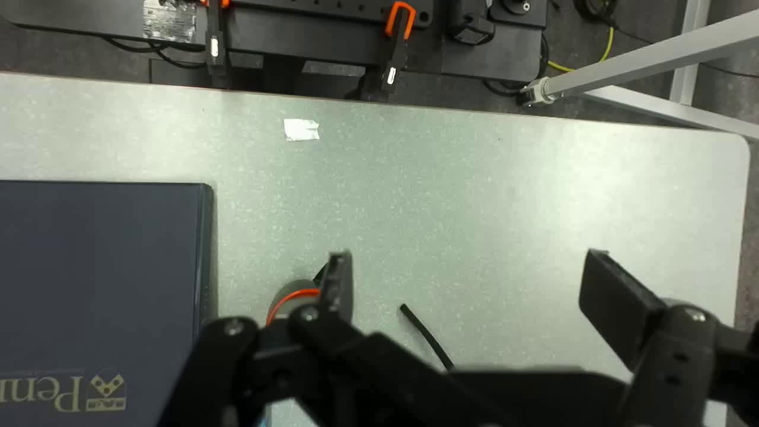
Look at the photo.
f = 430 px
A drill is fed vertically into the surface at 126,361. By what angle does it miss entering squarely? 10 deg
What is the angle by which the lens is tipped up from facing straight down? 15 deg
